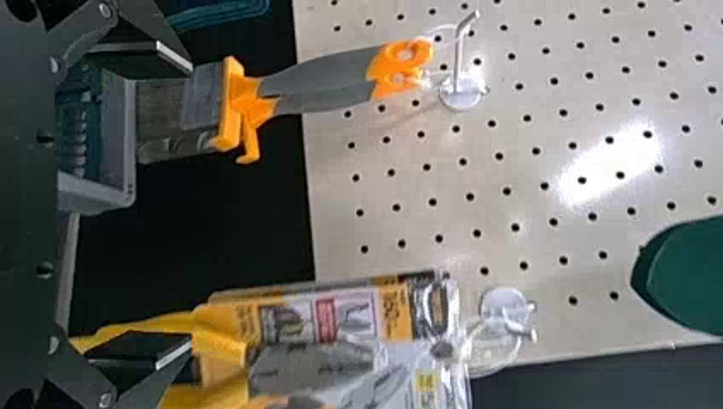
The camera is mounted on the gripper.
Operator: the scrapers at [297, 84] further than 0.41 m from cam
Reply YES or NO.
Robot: NO
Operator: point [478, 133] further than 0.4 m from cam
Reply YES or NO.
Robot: NO
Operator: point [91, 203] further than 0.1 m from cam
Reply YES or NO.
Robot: YES
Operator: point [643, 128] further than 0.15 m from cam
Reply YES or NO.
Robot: YES
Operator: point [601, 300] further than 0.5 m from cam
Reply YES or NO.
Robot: NO
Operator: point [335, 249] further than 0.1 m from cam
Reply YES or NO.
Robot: YES
